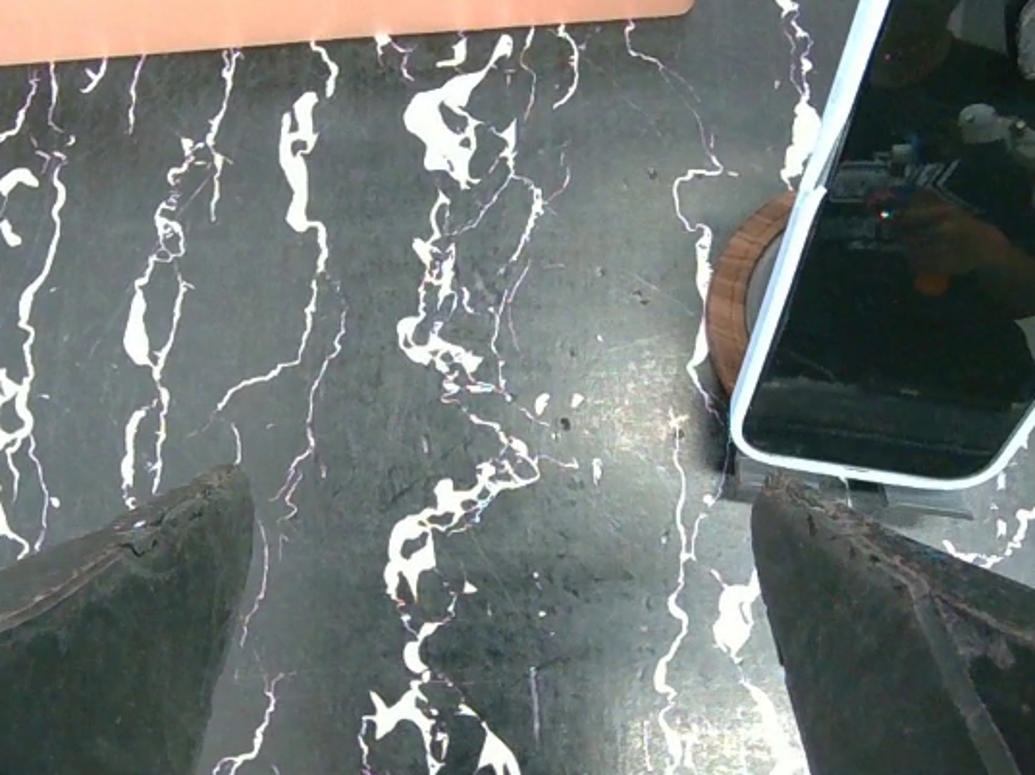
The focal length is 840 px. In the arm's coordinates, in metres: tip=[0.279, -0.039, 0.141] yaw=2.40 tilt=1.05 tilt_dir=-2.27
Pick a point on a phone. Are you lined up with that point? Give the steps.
Phone: at (995, 189)
Spot straight below the gripper: (533, 510)
Error right in the image ≈ 0.102 m
Error up in the image ≈ 0.063 m
Image right, in the arm's axes = (cos(yaw), sin(yaw)) = (cos(2.40), sin(2.40)) = (-0.737, 0.675)
Image up, in the arm's axes = (-sin(yaw), cos(yaw)) = (-0.675, -0.737)
Move = error right × image right + error up × image up = 0.102 × (-0.737, 0.675) + 0.063 × (-0.675, -0.737) = (-0.118, 0.022) m
Goal = tip + move = (0.279, -0.039) + (-0.118, 0.022) = (0.161, -0.017) m
Length of the move = √((-0.118)² + 0.022²) = 0.120 m
Lined up (within 0.02 m)? 0.120 ≥ 0.02, so no
